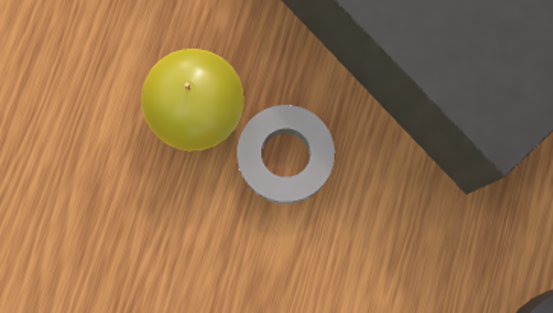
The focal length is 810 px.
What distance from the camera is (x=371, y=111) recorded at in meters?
0.551

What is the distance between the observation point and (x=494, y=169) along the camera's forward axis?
457 mm

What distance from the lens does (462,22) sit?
1.530ft

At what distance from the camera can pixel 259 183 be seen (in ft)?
1.719

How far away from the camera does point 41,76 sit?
55.3cm

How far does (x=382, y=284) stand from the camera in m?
0.534

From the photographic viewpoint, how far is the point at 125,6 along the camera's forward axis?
56.1cm
